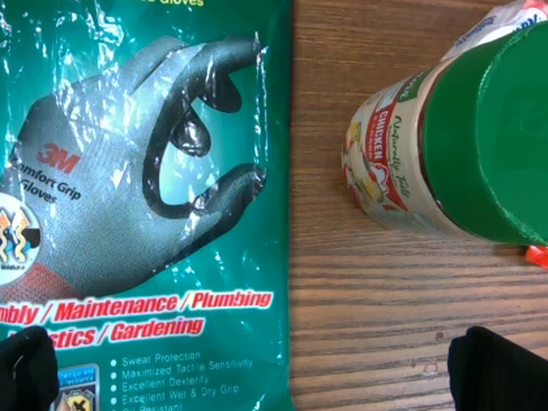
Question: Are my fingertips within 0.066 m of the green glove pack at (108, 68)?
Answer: no

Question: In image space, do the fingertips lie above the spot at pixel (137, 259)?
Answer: no

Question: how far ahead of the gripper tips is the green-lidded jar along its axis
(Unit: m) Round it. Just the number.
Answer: 0.04

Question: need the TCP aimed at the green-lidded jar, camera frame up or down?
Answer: up

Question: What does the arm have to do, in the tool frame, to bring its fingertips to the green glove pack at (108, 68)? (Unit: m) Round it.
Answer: left 0.05 / up 0.05 / forward 0.09

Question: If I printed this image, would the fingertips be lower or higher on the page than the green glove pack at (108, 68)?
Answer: lower

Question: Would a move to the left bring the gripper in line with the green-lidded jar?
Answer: no

